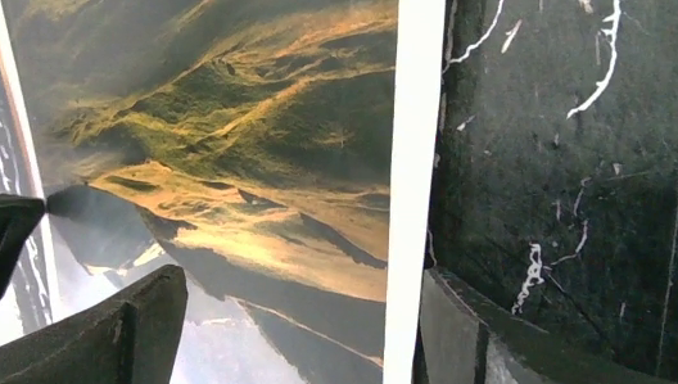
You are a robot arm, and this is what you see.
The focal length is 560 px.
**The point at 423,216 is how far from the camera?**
Estimated at 14.6cm.

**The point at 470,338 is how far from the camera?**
Estimated at 9.9cm.

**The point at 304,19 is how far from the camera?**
Estimated at 15.8cm.

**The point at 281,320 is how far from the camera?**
Estimated at 20.2cm.

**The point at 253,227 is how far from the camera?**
Estimated at 20.0cm.

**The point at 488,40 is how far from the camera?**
Estimated at 12.4cm.

